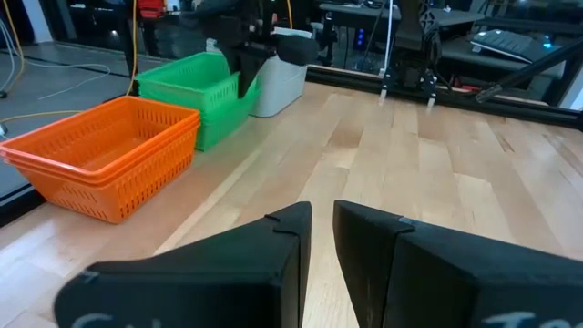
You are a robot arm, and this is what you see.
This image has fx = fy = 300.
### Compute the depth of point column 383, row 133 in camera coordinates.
0.528 metres

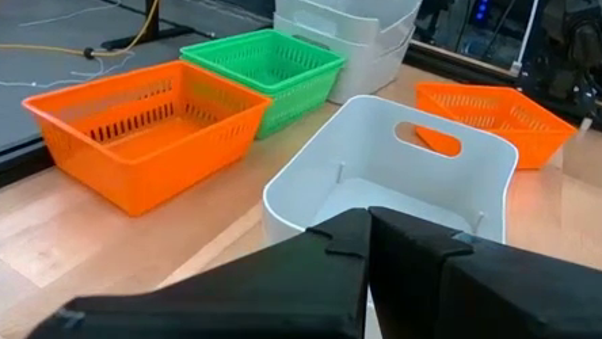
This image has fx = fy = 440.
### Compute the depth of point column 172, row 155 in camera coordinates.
0.328 metres

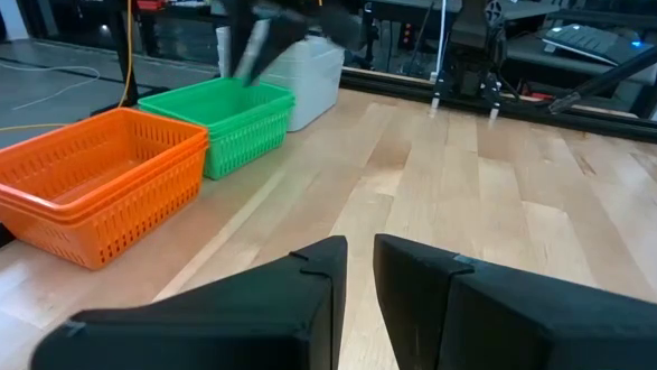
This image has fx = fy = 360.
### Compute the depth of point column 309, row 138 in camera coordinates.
0.532 metres

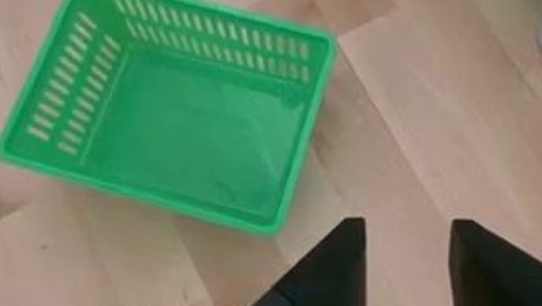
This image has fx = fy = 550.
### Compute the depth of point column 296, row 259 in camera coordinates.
0.328 metres

